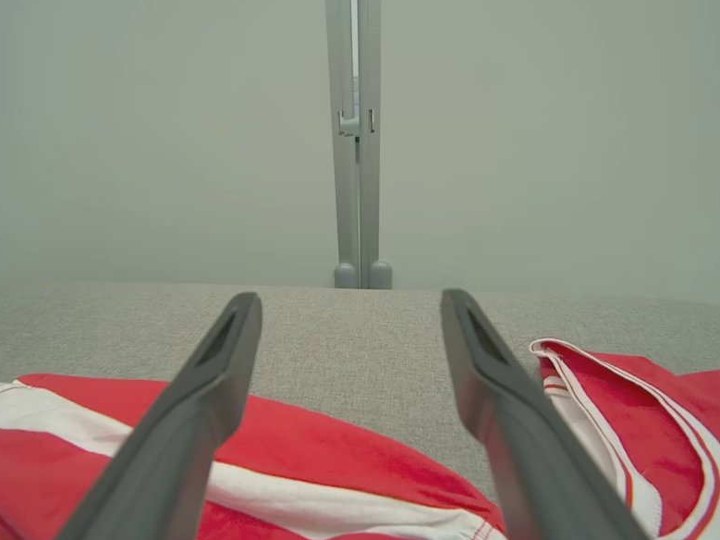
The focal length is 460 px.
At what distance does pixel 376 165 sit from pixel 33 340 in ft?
1.676

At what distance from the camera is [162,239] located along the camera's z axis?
775mm

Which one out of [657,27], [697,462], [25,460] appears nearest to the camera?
[25,460]

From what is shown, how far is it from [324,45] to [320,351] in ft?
1.553

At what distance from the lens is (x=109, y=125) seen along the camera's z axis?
0.690 metres

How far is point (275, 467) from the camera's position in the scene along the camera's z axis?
0.208 m

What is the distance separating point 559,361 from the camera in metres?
0.297

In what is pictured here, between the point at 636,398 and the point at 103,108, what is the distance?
76.8 centimetres

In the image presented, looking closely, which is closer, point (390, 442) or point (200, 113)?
point (390, 442)

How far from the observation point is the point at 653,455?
0.241 metres

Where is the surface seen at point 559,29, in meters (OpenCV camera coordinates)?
(0.270, -0.325, 0.617)

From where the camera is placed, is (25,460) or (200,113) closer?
(25,460)

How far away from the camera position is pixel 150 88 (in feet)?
2.180

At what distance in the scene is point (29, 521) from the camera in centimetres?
17.1

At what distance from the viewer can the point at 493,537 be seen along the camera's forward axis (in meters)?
0.169

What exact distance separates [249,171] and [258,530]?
23.88 inches

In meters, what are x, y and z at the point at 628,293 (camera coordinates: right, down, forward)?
(0.455, 0.041, 0.784)

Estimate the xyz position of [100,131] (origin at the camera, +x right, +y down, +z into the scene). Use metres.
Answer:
(-0.414, -0.221, 0.695)

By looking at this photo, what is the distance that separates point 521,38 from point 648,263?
41.7 cm

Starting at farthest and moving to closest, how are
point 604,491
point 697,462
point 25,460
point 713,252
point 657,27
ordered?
point 713,252 > point 657,27 > point 697,462 > point 25,460 > point 604,491

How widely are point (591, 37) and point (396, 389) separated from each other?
57.8 cm

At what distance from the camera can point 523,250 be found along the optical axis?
2.495 feet

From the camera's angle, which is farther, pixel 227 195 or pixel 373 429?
pixel 227 195
